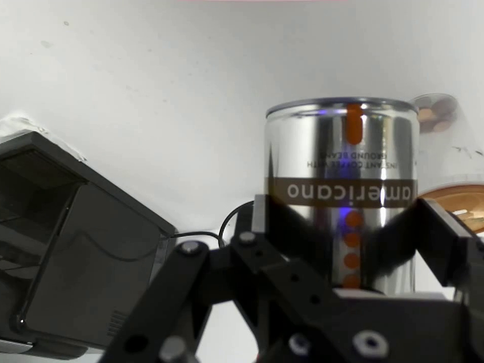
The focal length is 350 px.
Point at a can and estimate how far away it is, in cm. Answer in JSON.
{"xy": [342, 139], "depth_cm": 13.8}
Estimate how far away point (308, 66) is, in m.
0.360
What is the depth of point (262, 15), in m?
0.317
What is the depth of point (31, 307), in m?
0.420
